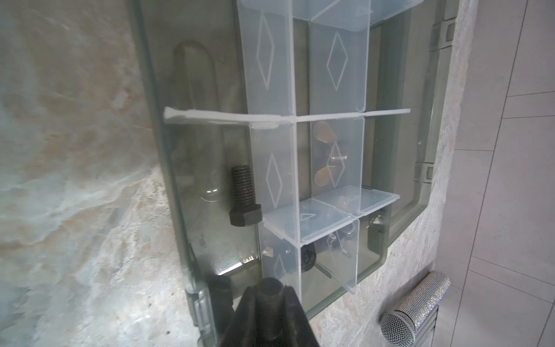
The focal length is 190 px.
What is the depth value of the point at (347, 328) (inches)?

11.7 in

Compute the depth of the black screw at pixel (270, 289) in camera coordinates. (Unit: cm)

8.9 cm

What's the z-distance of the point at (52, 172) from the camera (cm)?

10.1 cm

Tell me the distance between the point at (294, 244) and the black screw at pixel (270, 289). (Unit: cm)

4.0 cm

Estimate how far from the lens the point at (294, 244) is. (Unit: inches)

4.9 in

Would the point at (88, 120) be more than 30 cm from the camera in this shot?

no

